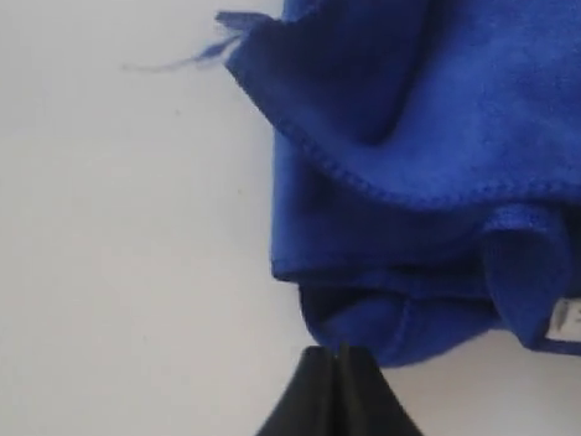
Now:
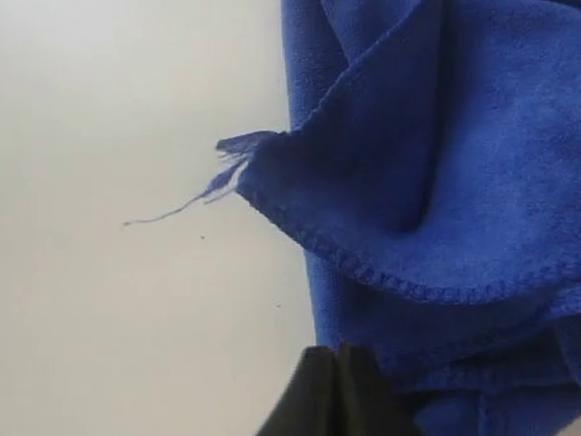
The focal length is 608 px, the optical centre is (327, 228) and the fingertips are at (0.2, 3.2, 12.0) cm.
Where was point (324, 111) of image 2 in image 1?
[321, 11]
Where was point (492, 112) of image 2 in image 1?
[470, 48]
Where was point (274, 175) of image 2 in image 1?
[263, 59]
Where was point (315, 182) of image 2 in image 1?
[299, 76]
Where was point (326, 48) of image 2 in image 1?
out of view
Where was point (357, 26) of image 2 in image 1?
out of view
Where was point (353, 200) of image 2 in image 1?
[330, 101]
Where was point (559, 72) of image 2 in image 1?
[535, 23]
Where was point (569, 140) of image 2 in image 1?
[531, 84]
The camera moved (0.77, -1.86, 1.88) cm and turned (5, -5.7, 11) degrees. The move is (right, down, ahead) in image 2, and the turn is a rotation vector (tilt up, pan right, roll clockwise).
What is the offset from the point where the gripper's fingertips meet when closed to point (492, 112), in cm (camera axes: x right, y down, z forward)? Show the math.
Same point in image 1: (470, 48)
Lens distortion: small
Without the rotation = (470, 48) rotated by (-5, 5.7, -11) degrees = (498, 71)
Parallax in y = 71 − 112 = -41 px
Pixels from centre = 71 − 228 = -157 px
Depth = (focal length × move down − pixels from centre × move ahead) / parallax = (608 × (-1.86) − (-157) × 1.88) / (-41) = (-1130.88 − (-295.16)) / (-41) = -835.72 / (-41) = 20.4 cm
Right of the camera = (x − centre x) × depth / focal length = (492 − 327) × 20.4 / 608 = 5.5 cm
Down from the camera = (y − centre y) × depth / focal length = (112 − 228) × 20.4 / 608 = -3.9 cm
Offset = (right, down, depth) − fingertips = (5.5, -3.9, 20.4) − (0.2, 3.2, 12.0) = (5.3, -7.1, 8.4) cm
Would closing now pinch that exact spot? no
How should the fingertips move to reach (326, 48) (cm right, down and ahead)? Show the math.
Same point in image 1: out of view, so can't triangulate
Depth ≈ 24.2 cm
Right of the camera = (x − centre x) × depth / focal length = (326 − 327) × 24.2 / 608 = 0.0 cm
Down from the camera = (y − centre y) × depth / focal length = (48 − 228) × 24.2 / 608 = -7.2 cm
Offset = (right, down, depth) − fingertips = (0.0, -7.2, 24.2) − (0.2, 3.2, 12.0) = (-0.2, -10.4, 12.2) cm
Would closing now pinch that exact spot? no
